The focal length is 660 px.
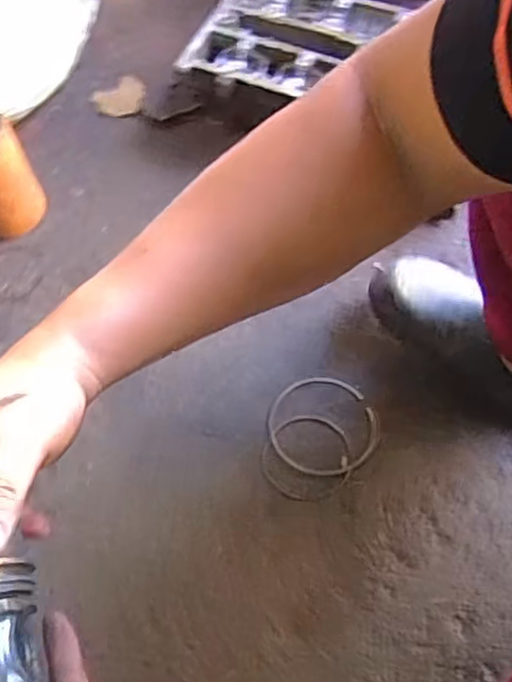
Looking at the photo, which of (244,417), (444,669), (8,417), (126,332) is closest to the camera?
(8,417)

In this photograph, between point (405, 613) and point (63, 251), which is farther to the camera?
point (63, 251)

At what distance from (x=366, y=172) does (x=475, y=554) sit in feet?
1.63

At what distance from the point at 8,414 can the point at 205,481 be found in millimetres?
485

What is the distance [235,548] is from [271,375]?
0.683 feet

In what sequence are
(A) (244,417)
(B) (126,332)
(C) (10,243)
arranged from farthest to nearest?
(C) (10,243) > (A) (244,417) > (B) (126,332)

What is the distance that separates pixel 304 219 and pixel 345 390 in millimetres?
461

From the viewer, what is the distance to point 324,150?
35.3 centimetres

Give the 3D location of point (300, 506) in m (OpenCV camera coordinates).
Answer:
(0.050, 0.185, 0.732)

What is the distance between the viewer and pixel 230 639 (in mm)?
668

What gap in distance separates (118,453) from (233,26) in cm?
60.0

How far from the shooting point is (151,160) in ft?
3.23

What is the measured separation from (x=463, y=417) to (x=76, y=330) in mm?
559

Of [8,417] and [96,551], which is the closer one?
[8,417]

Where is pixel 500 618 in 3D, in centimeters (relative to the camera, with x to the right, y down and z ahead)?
(24.5, 28.0, 67.2)

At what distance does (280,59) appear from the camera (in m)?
0.91

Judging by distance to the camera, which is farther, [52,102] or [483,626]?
[52,102]

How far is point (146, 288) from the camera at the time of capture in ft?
1.13

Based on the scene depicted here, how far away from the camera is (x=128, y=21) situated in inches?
45.69

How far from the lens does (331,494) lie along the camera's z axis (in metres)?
0.74

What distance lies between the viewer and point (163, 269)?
1.133 ft

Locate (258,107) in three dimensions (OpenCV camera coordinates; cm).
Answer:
(0.1, -30.5, 89.4)

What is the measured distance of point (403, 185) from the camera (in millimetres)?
364
